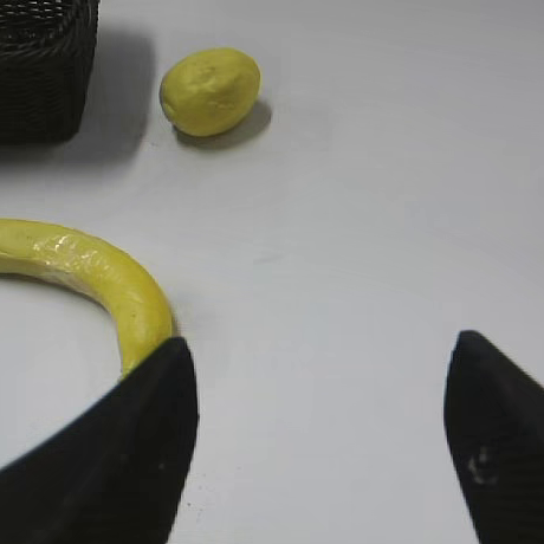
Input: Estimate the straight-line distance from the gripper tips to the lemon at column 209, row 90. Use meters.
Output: 0.348m
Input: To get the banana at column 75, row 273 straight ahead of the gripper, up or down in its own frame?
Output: down
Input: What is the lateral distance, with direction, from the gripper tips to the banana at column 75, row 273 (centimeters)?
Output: 14.3cm to the left
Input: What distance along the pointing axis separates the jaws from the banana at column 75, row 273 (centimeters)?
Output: 21.2cm
